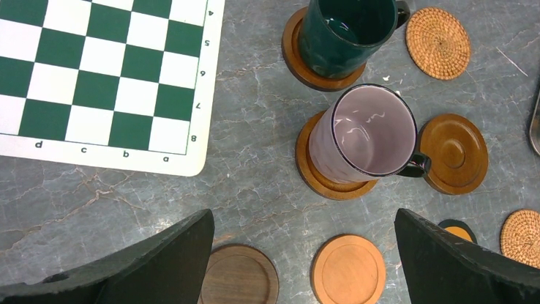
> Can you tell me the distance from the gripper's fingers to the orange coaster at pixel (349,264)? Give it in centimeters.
23.2
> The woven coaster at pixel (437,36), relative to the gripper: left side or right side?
right
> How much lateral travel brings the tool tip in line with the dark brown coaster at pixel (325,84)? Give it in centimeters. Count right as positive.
2.4
